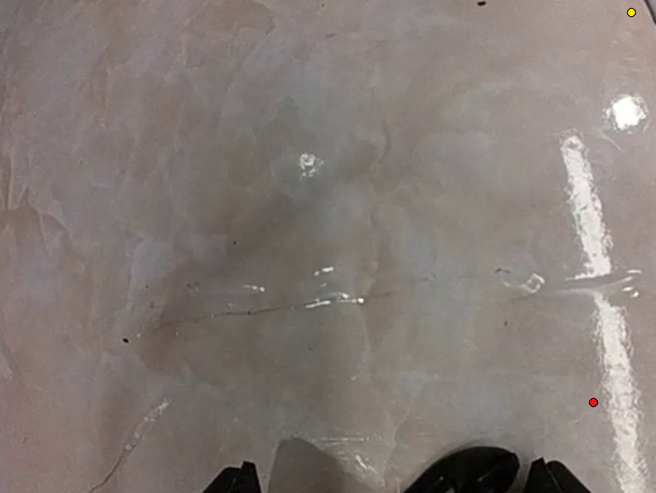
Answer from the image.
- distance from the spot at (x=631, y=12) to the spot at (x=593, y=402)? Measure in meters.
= 0.107
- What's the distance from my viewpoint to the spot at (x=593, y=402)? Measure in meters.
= 0.098
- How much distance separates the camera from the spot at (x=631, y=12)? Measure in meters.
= 0.119
